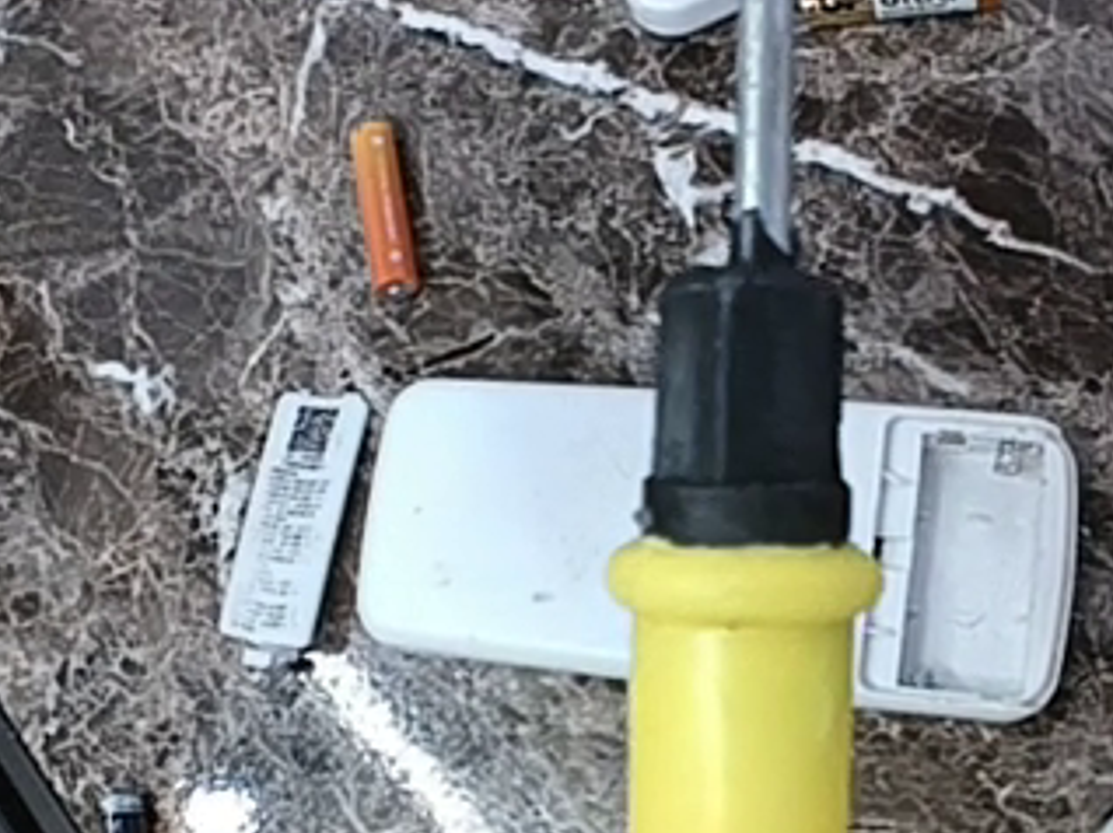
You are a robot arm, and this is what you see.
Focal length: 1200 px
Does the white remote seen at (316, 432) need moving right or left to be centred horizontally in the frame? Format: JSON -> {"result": "right"}
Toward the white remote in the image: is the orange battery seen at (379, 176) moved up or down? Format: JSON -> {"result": "down"}
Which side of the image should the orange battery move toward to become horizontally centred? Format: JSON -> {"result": "right"}
